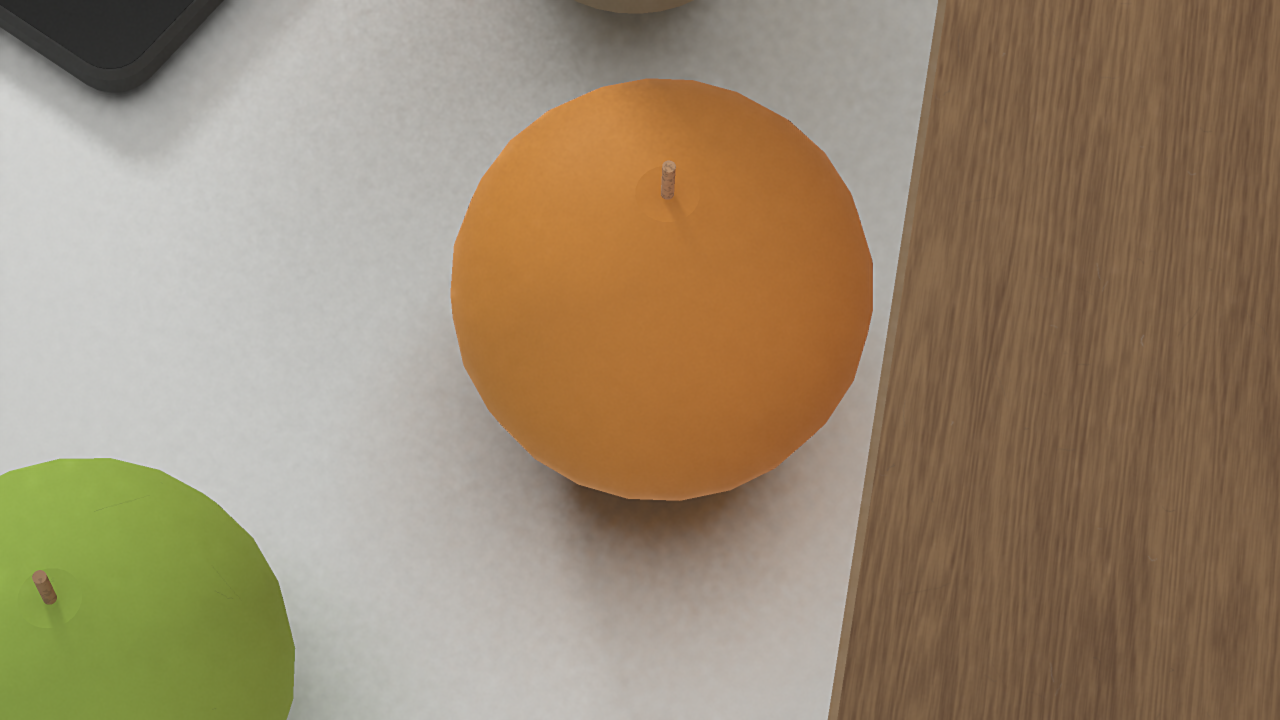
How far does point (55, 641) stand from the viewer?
18.57 inches

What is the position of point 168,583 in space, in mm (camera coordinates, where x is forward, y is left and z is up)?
(481, 84, -40)

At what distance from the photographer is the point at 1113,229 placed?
4.876ft

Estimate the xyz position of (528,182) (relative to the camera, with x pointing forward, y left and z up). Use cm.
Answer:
(51.6, 2.1, 3.4)

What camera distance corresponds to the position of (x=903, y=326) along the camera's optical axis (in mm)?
1458

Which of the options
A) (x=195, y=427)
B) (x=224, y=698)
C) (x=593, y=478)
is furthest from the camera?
(x=195, y=427)

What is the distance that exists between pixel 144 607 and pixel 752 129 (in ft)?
0.480

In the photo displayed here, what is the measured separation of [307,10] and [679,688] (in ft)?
0.595

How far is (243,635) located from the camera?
19.20 inches

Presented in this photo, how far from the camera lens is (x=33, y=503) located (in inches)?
19.19

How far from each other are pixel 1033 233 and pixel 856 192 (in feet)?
2.965

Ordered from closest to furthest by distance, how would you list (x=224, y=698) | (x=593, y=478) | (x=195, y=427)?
(x=224, y=698), (x=593, y=478), (x=195, y=427)

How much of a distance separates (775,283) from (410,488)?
0.102 meters

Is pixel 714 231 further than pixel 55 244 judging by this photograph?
No

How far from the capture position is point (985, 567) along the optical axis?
1398 mm

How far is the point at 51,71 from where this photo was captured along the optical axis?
60.6 cm

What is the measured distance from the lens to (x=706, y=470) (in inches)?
20.50

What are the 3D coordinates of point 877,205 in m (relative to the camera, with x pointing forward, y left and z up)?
(0.596, -0.052, 0.034)

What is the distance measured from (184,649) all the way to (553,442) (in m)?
0.085

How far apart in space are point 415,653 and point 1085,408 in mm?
935

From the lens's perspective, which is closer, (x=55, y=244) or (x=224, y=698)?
(x=224, y=698)

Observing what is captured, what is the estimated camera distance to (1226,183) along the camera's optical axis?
1501 millimetres

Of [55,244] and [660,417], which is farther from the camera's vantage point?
[55,244]
